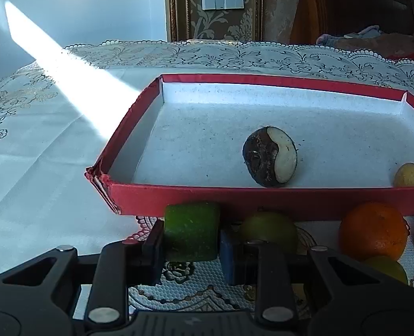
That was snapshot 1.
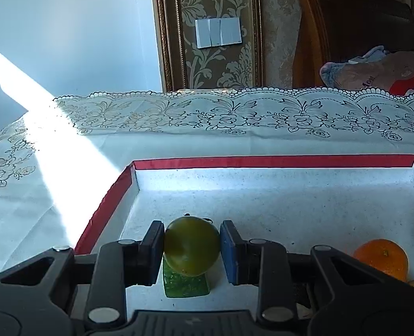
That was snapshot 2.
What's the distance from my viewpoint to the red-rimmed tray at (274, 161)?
11.1 in.
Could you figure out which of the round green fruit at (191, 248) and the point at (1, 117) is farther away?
The point at (1, 117).
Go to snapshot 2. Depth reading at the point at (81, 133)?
17.5 in.
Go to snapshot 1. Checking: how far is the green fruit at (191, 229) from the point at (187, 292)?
1.6 in.
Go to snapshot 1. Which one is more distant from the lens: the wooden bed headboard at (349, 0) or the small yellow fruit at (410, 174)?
The wooden bed headboard.
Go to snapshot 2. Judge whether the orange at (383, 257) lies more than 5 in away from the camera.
Yes.
